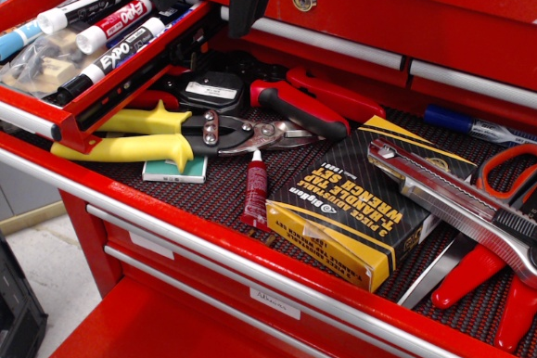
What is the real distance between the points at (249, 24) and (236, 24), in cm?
0.7
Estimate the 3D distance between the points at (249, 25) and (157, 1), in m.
0.062
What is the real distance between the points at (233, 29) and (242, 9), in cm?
1.7
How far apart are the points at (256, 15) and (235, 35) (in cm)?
2.0
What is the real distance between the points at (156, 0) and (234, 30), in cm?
5.3
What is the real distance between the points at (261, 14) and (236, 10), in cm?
2.7
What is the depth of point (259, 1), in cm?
32.2
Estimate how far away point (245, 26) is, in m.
0.311
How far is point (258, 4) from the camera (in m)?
0.324
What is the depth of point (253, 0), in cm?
29.6
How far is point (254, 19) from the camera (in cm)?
32.8
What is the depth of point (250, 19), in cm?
30.8
